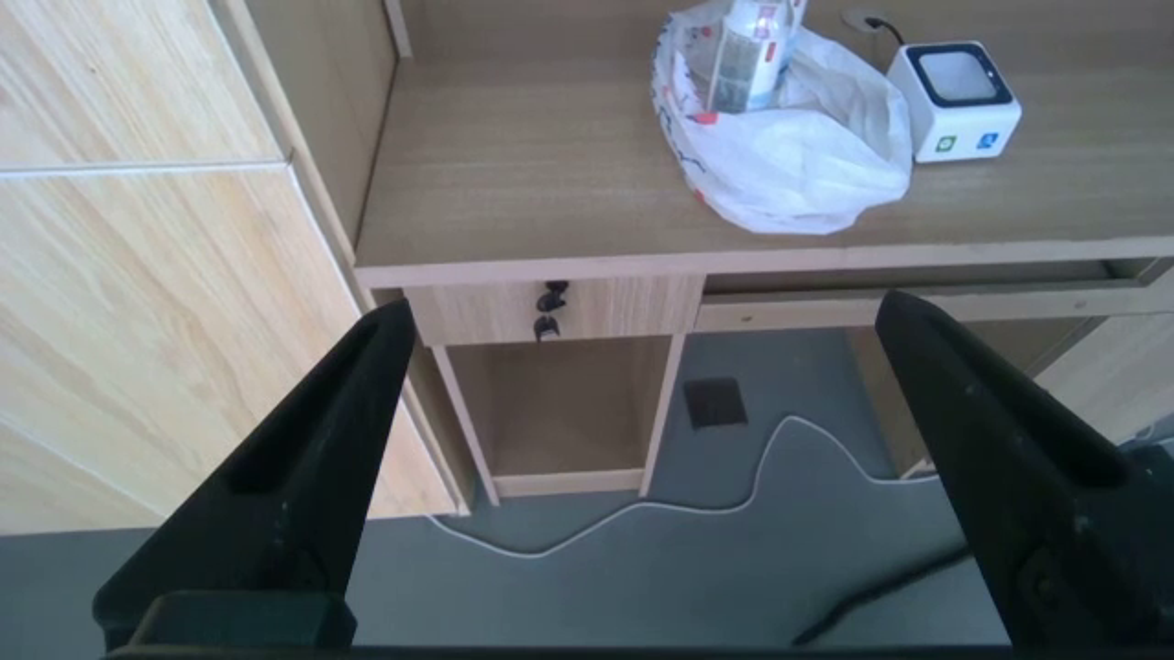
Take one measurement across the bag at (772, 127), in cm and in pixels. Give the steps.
Actual size ≈ 23.1 cm
Opposite edges: (652, 84), (909, 176)
Apparent size = sqrt((909 - 652)^2 + (176 - 84)^2) = 273 px
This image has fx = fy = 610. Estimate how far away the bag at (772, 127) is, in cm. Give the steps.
Distance = focal length * actual size / apparent size = 610 * 23.1 / 273 = 51.6 cm
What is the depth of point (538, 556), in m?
1.020
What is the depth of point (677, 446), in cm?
112.8
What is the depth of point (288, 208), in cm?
44.6
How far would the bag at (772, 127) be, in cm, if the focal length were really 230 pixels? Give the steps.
Distance = focal length * actual size / apparent size = 230 * 23.1 / 273 = 19.5 cm
